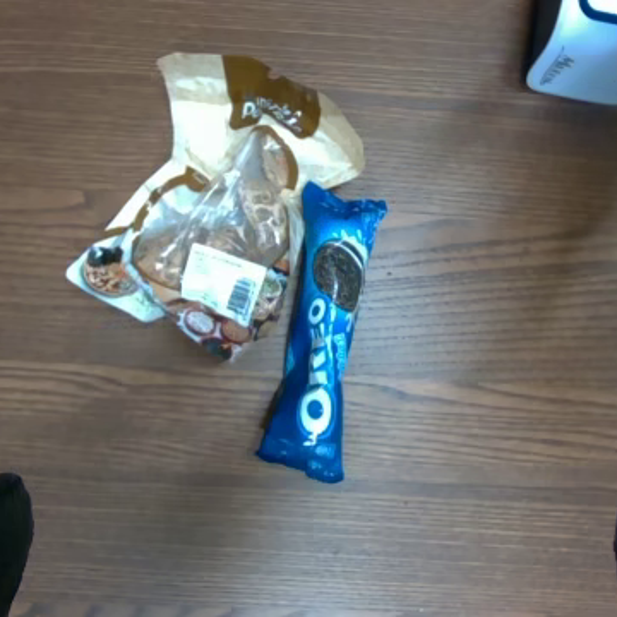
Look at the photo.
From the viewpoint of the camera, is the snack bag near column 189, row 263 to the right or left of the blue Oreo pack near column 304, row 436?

Left

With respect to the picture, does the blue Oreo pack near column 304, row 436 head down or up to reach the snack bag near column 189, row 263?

Up

